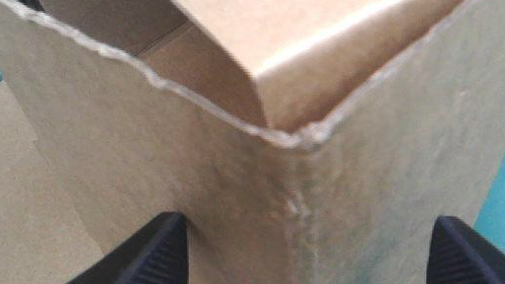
In my own camera frame, to point at the box at (309, 86) I have to go up.
